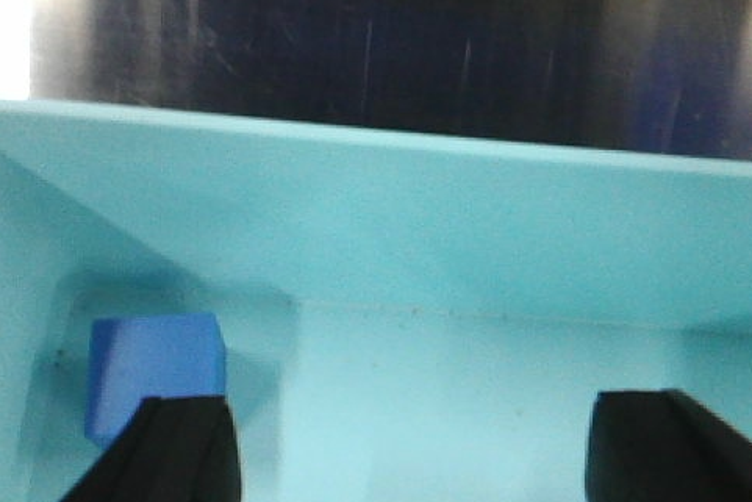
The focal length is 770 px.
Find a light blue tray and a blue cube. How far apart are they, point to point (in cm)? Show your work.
Light blue tray: pixel (427, 301), depth ≈ 27.6 cm
Blue cube: pixel (160, 355), depth ≈ 22.9 cm
Offset across the image ≈ 8.2 cm
Depth offset = 27.6 - 22.9 = 4.7 cm
Total distance = sqrt(offset across the image^2 + depth offset^2) = sqrt(8.2^2 + 4.7^2) = 9.5 cm
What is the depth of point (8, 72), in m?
0.311
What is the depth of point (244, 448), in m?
0.254
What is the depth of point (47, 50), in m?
0.317
